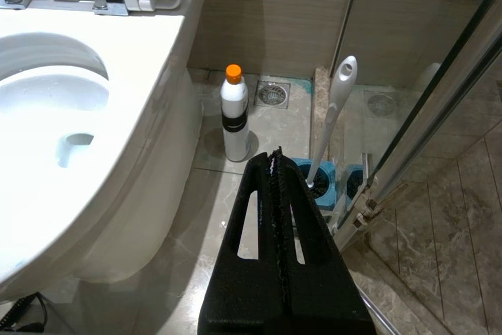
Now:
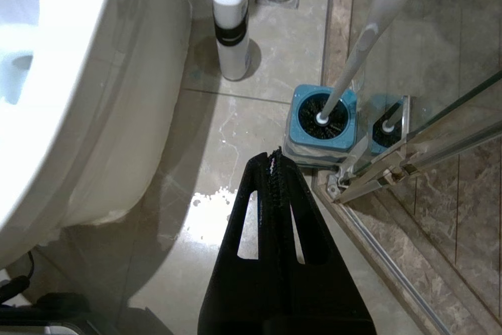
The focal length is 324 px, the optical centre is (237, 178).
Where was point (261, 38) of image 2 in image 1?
[259, 130]
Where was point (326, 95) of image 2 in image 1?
[310, 165]
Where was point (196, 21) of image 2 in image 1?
[206, 117]
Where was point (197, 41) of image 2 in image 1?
[206, 132]
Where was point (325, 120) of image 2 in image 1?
[311, 185]
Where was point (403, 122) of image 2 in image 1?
[363, 171]
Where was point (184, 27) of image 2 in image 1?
[197, 120]
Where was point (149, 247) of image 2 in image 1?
[156, 305]
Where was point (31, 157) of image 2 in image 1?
[95, 184]
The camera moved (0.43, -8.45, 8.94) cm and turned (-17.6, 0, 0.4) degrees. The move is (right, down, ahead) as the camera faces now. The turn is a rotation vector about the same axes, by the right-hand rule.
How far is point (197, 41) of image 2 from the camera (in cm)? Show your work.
Same point in image 1: (206, 132)
Lens distortion: small
With the camera's turn undone = (206, 132) rotated by (17.6, 0, -0.4) degrees = (202, 22)
Shift in y = 22 − 41 = -19 px
Pixels from centre = 22 − 178 = -156 px
Depth = (focal length × move down − pixels from centre × move ahead) / shift = (324 × (-8.45) − (-156) × 8.94) / (-19) = (-2737.8 − (-1394.64)) / (-19) = -1343.16 / (-19) = 70.7 cm
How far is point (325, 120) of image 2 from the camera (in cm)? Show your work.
Same point in image 1: (311, 185)
Lens distortion: small
With the camera's turn undone = (311, 185) rotated by (17.6, 0, -0.4) degrees = (314, 82)
Shift in y = 82 − 120 = -38 px
Pixels from centre = 82 − 178 = -96 px
Depth = (focal length × move down − pixels from centre × move ahead) / shift = (324 × (-8.45) − (-96) × 8.94) / (-38) = (-2737.8 − (-858.24)) / (-38) = -1879.56 / (-38) = 49.5 cm
